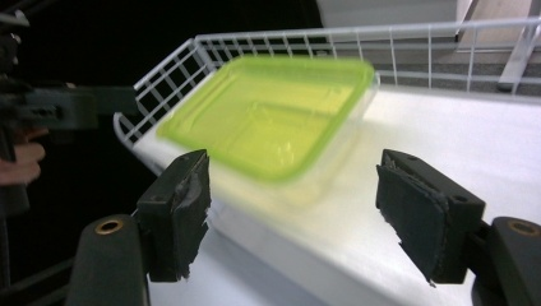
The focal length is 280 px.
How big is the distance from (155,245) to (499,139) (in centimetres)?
20.0

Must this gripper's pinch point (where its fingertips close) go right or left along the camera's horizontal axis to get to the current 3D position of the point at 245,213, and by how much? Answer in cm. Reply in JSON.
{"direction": "left", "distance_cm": 2.7}

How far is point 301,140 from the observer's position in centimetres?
18.1

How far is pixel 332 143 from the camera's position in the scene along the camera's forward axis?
15.6 cm

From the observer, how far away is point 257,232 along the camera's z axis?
41.4 cm

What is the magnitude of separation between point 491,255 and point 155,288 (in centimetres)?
47.9

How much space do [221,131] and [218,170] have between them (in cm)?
4.0

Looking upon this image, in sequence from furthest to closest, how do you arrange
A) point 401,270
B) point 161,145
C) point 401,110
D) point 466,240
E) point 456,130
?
point 161,145 > point 401,110 > point 456,130 > point 401,270 > point 466,240

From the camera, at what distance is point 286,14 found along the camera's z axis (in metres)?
1.543

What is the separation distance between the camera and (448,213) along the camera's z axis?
2.61 inches

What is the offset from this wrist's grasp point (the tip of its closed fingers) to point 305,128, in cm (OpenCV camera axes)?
(1.5, -2.3, 7.5)

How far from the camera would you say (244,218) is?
0.441 meters

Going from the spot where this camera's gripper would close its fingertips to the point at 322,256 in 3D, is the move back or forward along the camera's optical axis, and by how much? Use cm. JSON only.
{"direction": "forward", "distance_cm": 4.8}

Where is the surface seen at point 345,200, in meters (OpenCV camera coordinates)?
(0.048, 0.031, 0.178)

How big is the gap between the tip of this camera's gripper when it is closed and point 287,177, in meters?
0.036

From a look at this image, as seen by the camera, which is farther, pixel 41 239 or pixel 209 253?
pixel 41 239

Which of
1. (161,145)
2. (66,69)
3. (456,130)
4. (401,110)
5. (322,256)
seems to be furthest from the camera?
(66,69)

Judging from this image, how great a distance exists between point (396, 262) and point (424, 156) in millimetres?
74

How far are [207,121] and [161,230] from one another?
0.563 feet

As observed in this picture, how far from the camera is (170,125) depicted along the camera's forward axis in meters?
0.232

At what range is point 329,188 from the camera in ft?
0.616

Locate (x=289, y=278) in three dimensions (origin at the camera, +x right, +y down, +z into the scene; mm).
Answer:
(25, 166, 365)

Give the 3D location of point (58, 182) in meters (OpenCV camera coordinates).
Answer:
(-0.805, 0.115, 1.045)

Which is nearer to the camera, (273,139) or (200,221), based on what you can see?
(200,221)

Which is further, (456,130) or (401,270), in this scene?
(456,130)

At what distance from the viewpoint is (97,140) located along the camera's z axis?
108.7cm

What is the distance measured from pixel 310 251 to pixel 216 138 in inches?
4.25
